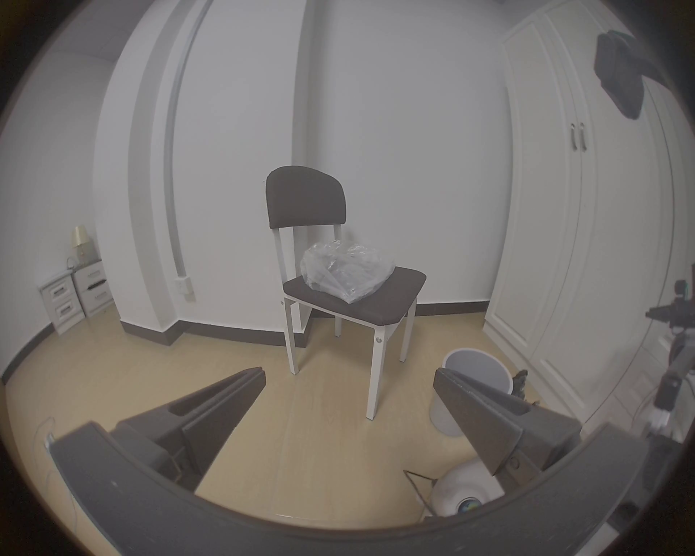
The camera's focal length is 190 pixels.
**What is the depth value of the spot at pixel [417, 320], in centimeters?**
Close to 114 cm.

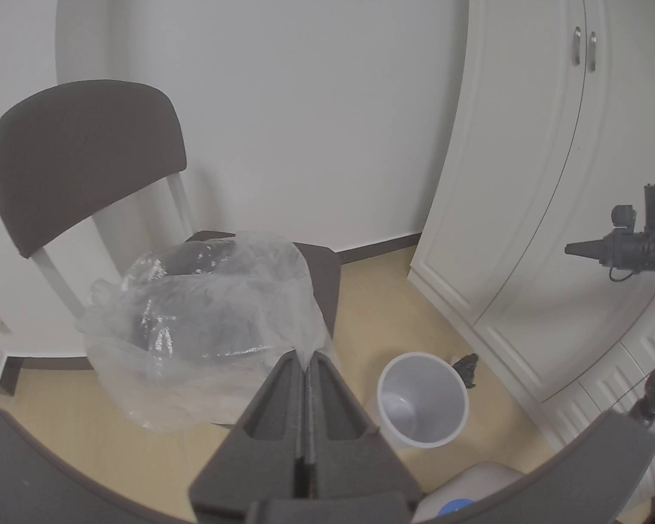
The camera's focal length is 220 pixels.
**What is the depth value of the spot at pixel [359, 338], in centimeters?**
Close to 83 cm.

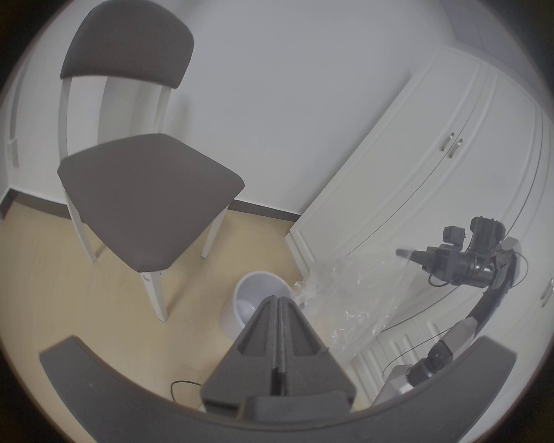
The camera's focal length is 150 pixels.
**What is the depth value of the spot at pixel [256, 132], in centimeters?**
Close to 70 cm.

